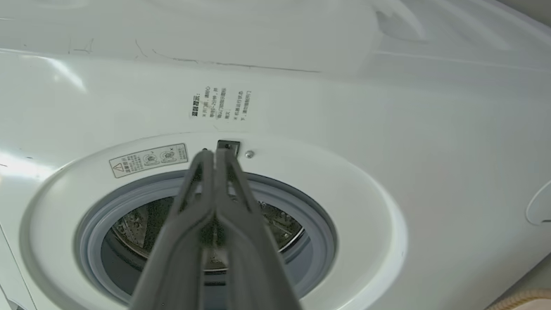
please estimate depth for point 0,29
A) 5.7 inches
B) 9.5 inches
B
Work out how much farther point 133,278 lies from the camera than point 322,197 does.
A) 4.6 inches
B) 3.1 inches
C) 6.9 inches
A
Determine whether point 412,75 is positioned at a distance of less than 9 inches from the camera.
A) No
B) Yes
A
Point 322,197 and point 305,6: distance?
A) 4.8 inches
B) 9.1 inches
B
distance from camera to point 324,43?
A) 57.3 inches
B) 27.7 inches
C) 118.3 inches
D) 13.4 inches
D
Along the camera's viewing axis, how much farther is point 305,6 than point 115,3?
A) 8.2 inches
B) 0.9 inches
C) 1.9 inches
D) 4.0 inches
D
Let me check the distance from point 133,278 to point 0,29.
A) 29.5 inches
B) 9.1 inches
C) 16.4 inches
C
